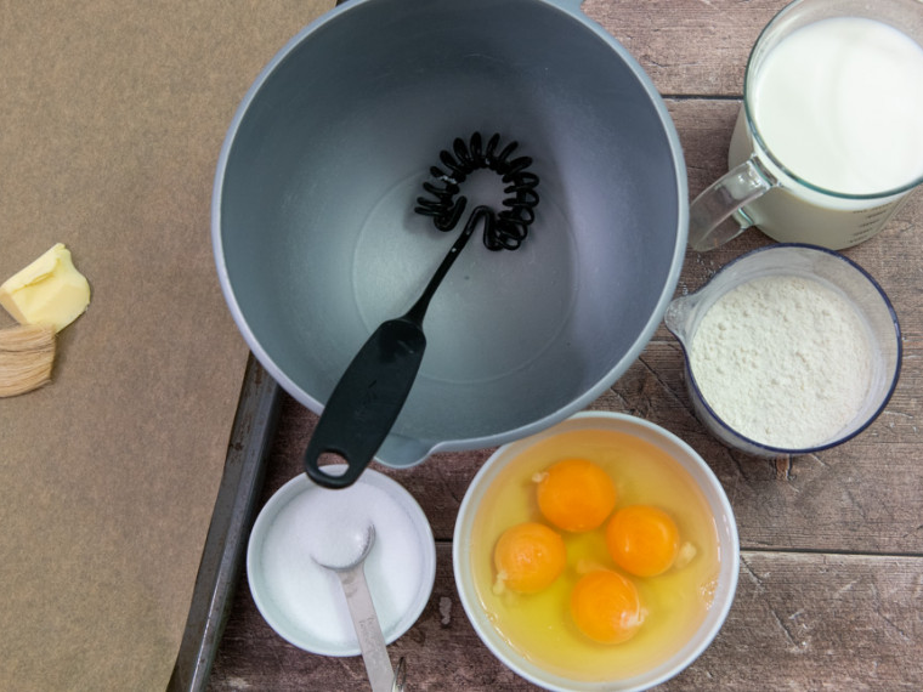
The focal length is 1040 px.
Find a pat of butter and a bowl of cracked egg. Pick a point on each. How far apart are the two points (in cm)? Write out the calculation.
Pat of butter: at (46, 290), depth ≈ 56.0 cm
Bowl of cracked egg: at (595, 554), depth ≈ 56.0 cm
Offset in the image plane ≈ 32.7 cm
Depth offset = 56.0 − 56.0 = 0.0 cm
Distance = √(offset in the image plane² + depth offset²) = √(32.7² + 0.0²) = 32.7 cm
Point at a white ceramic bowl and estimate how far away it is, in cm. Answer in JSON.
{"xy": [719, 522], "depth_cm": 53.8}
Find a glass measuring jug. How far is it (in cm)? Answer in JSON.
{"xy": [814, 272], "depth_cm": 54.3}
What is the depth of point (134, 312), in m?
0.566
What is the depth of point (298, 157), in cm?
51.6
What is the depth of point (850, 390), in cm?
53.5
